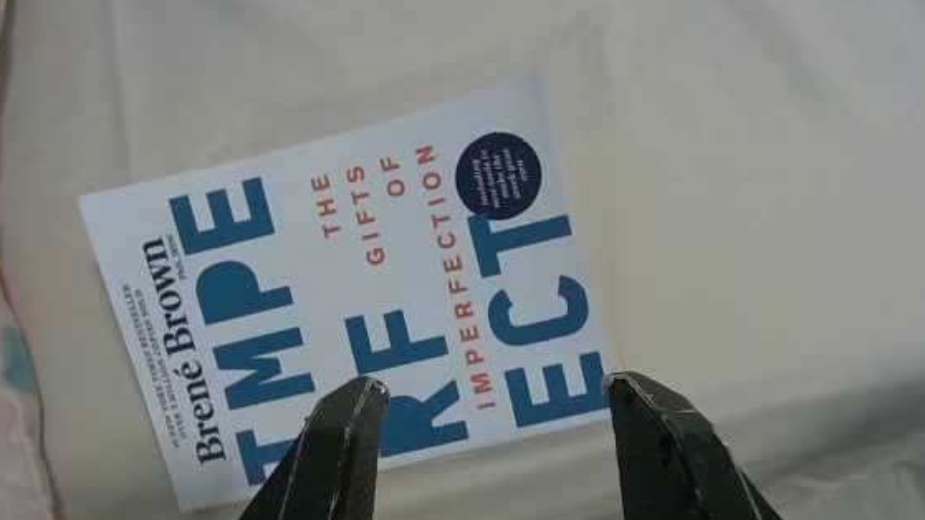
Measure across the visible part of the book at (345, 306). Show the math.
Actual span ≈ 20.2 cm
Endpoints: (133, 364), (576, 244)
Span in the image = √((576 − 133)² + (364 − 244)²) = 459 px
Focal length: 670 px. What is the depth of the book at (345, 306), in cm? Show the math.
Depth = focal length × actual span / span in the image = 670 × 20.2 / 459 = 29.5 cm
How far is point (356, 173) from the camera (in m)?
0.289
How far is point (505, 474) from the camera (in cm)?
30.4
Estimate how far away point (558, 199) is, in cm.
27.8
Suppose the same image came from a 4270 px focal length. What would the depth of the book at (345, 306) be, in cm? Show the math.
Depth = focal length × actual span / span in the image = 4270 × 20.2 / 459 = 187.9 cm
